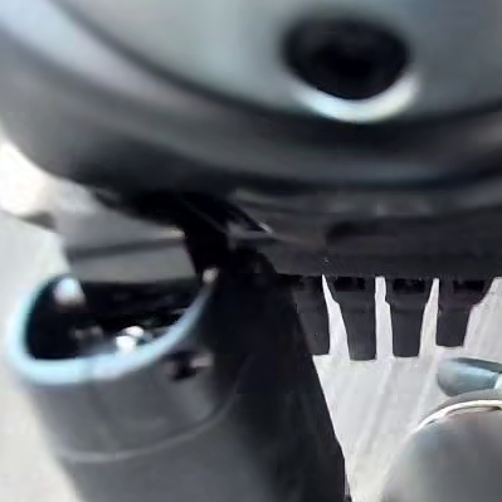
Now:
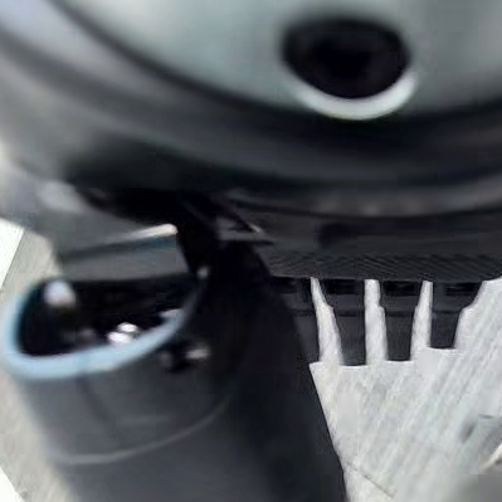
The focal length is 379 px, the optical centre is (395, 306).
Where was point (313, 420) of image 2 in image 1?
on the gripper
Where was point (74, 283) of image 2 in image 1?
on the gripper
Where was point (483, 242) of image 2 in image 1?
on the gripper
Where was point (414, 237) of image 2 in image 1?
on the gripper
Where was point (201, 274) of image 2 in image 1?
on the gripper
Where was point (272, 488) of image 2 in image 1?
on the gripper
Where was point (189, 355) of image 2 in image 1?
on the gripper
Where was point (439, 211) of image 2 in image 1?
on the gripper
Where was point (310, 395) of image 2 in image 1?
on the gripper
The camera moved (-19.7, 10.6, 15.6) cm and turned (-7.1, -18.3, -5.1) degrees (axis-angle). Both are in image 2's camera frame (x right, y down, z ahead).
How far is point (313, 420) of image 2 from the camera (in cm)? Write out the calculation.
In image 1: it moves with the camera, so can't triangulate
Depth ≈ 6.9 cm
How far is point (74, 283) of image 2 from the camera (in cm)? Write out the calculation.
In image 1: it moves with the camera, so can't triangulate
Depth ≈ 5.2 cm
